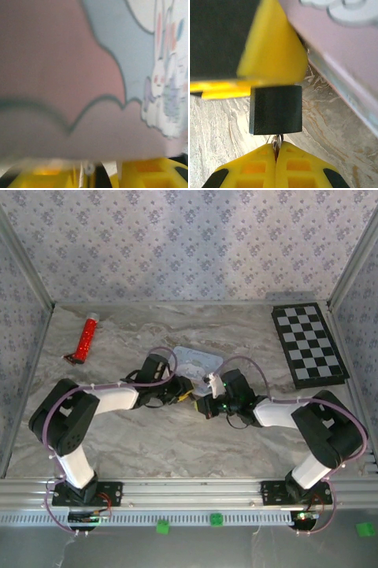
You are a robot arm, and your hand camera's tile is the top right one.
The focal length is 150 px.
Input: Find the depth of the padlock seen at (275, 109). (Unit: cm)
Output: about 7.8 cm
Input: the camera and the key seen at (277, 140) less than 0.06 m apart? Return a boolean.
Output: false
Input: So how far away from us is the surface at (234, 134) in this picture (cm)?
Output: about 17.1 cm
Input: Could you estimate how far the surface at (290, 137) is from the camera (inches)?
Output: about 5.4 in
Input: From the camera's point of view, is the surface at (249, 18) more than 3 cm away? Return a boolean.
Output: true
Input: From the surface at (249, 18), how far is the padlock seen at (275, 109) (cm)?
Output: about 4.3 cm
